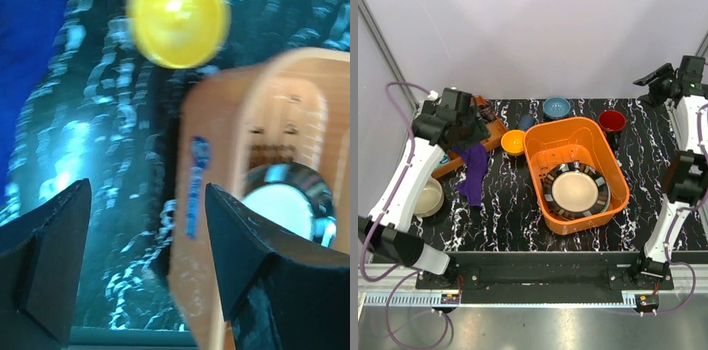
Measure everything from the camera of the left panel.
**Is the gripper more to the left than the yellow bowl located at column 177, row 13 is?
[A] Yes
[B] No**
[A] Yes

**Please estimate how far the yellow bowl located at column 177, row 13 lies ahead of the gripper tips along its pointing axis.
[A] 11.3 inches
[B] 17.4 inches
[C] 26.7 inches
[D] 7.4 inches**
[A] 11.3 inches

